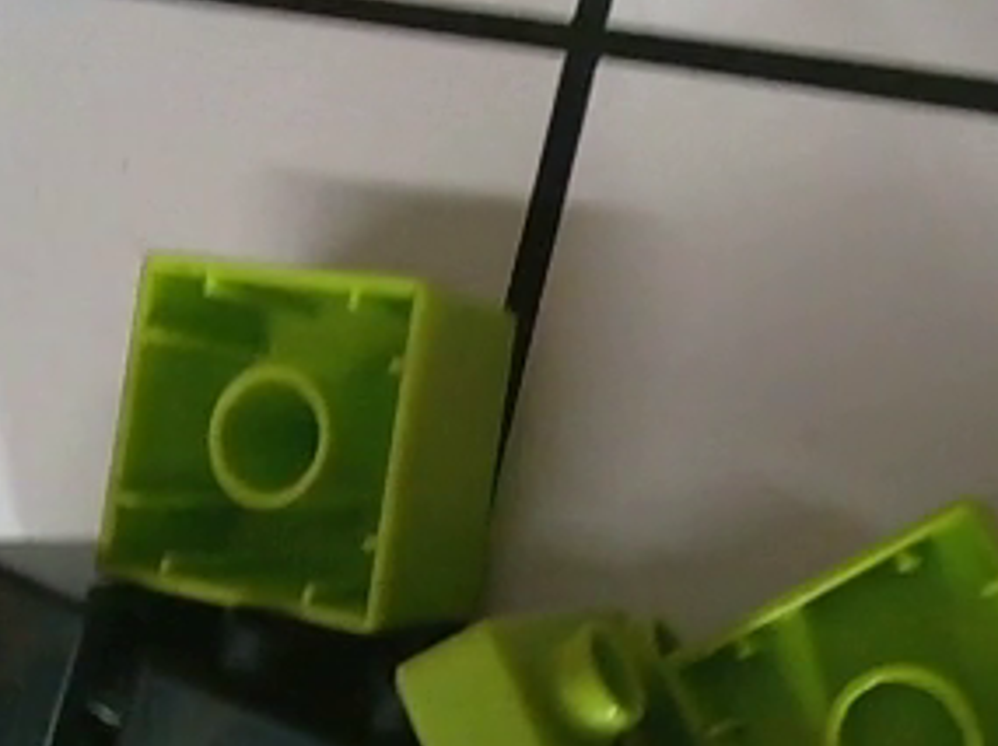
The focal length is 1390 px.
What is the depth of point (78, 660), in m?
0.123
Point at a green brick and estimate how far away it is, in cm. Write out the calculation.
Position in the image: (313, 411)
Edges: (121, 424), (493, 467)
Apparent size = sqrt((493 - 121)**2 + (467 - 424)**2) = 374 px
Actual size ~ 3.6 cm
Distance from the camera = focal length * actual size / apparent size = 1390 * 3.6 / 374 = 13.4 cm
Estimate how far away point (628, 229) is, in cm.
14.3
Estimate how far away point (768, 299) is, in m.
0.137
